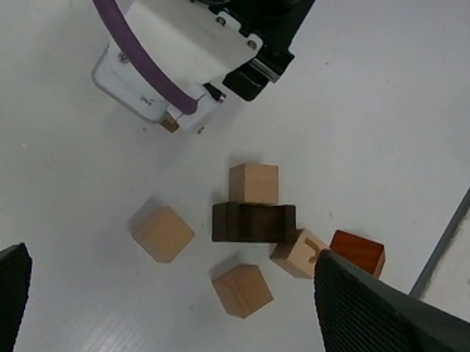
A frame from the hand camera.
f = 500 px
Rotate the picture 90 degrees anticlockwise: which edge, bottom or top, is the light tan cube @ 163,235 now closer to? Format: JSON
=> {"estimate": "bottom"}
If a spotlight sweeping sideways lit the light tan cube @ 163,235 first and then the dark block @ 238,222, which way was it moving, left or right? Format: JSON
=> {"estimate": "right"}
